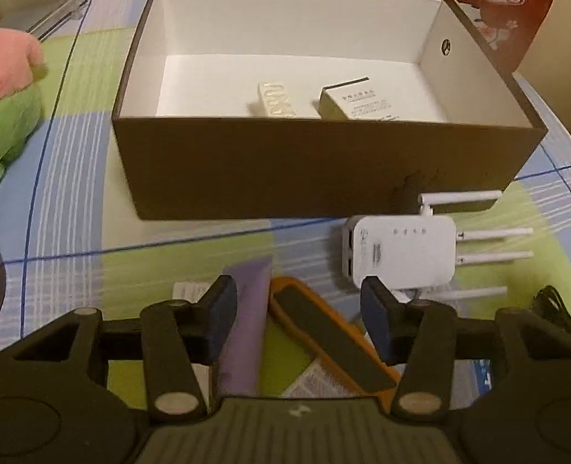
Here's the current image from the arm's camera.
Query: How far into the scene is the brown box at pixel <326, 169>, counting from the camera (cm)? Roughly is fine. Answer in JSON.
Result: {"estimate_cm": 30}
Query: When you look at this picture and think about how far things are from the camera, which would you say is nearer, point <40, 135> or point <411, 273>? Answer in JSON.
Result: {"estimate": "point <411, 273>"}
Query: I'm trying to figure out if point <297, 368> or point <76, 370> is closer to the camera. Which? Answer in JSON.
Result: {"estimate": "point <76, 370>"}
